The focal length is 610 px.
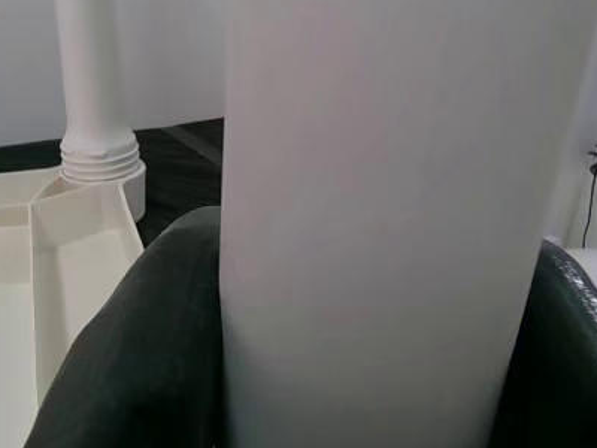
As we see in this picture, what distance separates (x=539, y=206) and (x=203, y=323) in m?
0.036

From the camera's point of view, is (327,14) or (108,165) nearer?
(327,14)

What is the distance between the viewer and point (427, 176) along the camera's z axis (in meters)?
0.056

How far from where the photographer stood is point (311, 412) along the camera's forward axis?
0.211 feet

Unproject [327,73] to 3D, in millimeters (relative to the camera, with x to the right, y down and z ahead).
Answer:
(3, -14, 55)

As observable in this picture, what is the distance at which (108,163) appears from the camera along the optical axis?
39.3 centimetres

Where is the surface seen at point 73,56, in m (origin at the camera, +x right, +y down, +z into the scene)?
(-0.147, -0.110, 0.383)

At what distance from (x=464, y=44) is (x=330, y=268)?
24mm

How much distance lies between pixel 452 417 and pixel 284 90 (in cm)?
3.9

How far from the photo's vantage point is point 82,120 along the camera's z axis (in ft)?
1.265

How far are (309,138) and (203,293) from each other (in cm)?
2.1

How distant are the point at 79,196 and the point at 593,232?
722 millimetres

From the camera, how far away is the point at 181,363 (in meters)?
0.058

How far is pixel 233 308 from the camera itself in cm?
6.5

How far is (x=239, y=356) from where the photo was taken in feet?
0.216

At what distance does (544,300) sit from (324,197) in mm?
29

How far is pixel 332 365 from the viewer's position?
0.202 feet

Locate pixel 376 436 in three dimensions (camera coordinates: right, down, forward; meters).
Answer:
(0.008, 0.022, 0.065)

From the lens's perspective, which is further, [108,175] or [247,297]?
[108,175]

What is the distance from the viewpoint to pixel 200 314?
64mm

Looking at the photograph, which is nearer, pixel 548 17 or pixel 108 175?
pixel 548 17
